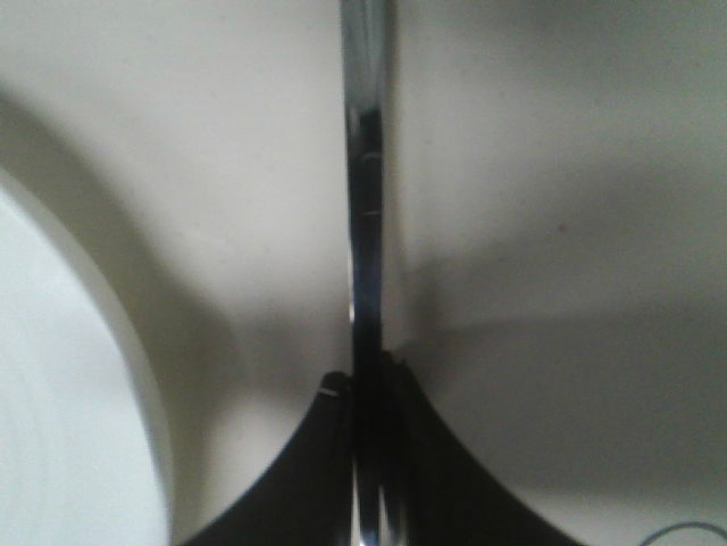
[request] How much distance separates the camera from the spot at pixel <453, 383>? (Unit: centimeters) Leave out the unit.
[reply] 12.3
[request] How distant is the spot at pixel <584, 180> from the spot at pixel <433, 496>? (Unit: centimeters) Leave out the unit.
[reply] 7.0
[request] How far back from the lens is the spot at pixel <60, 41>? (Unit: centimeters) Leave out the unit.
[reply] 11.5
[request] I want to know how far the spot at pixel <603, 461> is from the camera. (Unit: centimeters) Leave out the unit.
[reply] 12.1
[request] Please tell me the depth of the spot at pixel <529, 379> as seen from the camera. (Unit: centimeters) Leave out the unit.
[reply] 12.0
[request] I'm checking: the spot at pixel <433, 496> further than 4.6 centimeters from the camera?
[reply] Yes.
